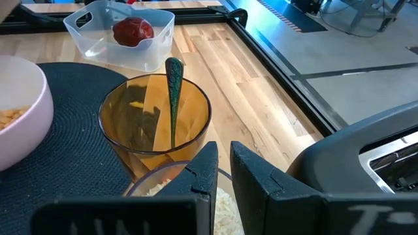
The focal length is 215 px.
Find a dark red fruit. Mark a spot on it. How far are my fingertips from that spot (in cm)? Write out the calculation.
Where the fingertips would meet: at (228, 152), depth ~ 10.9 cm
Dark red fruit: at (133, 31), depth ~ 45.5 cm
Forward = object depth - fingertip depth = 45.5 - 10.9 = 34.6 cm
Right of the fingertips ~ -17.0 cm
Down from the fingertips ~ -20.1 cm
Total distance = sqrt(forward**2 + right**2 + down**2) = sqrt(34.6**2 + (-17.0)**2 + (-20.1)**2) = 43.5 cm
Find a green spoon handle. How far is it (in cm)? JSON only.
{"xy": [174, 85], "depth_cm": 20.0}
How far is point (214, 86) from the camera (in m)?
0.45
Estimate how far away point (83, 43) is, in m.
0.44
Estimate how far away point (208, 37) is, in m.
0.59
